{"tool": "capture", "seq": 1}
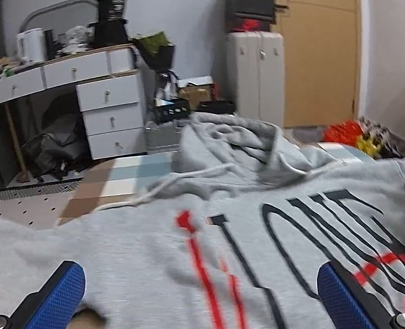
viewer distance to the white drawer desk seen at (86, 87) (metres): 1.1
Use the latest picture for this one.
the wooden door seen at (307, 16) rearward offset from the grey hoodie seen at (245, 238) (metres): 1.1
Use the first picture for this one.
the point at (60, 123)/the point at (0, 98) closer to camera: point at (0, 98)
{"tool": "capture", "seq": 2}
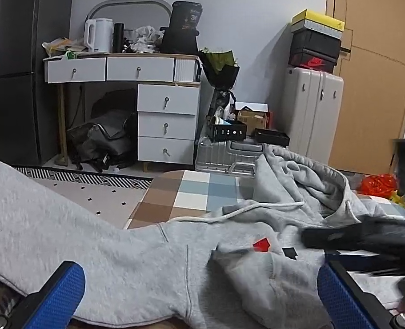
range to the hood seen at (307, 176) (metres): 0.5
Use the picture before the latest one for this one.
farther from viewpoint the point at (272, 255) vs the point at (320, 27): point at (320, 27)
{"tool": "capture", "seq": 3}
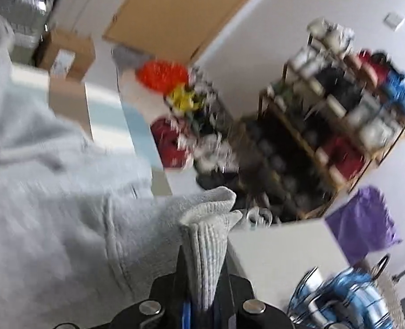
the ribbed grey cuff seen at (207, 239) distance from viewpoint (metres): 0.1
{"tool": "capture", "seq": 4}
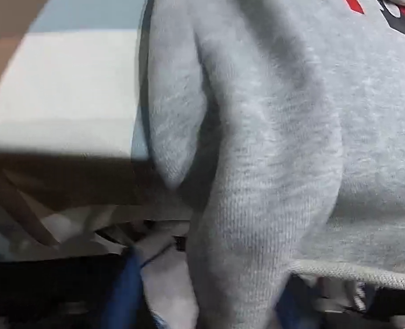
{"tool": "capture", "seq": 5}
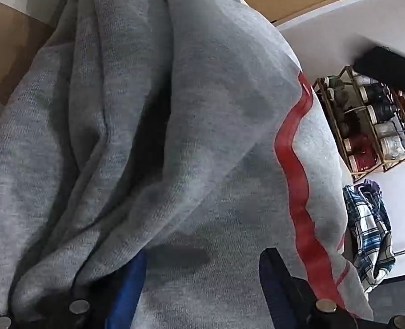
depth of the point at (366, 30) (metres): 1.4
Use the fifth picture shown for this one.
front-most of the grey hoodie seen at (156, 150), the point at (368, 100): grey hoodie seen at (156, 150)
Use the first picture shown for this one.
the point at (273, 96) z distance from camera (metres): 1.3
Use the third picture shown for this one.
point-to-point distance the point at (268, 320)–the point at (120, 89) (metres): 1.6
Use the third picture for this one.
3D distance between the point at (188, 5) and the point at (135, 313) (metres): 1.9
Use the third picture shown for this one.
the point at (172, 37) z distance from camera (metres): 1.8
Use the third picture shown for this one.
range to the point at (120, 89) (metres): 1.6
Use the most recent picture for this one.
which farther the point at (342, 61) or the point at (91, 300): point at (342, 61)
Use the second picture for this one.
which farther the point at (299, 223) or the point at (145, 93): point at (145, 93)
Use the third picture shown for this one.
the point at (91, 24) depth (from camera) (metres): 1.0
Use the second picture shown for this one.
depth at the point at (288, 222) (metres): 0.4
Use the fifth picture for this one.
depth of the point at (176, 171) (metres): 0.1
